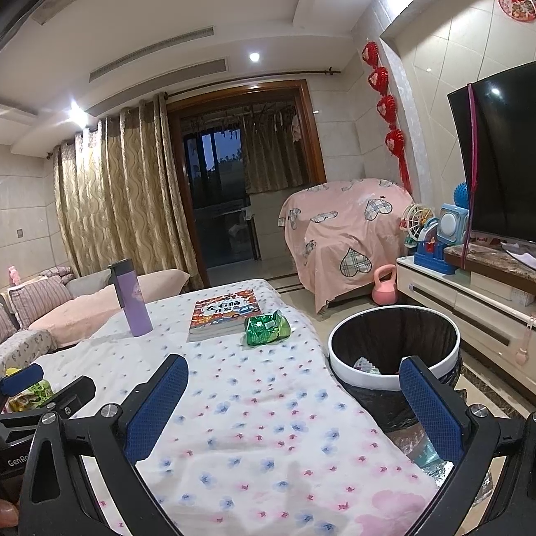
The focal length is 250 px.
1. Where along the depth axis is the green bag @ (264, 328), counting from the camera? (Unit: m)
Estimated at 0.454 m.
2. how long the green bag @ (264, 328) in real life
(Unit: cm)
Around 7.8 cm, longest side.
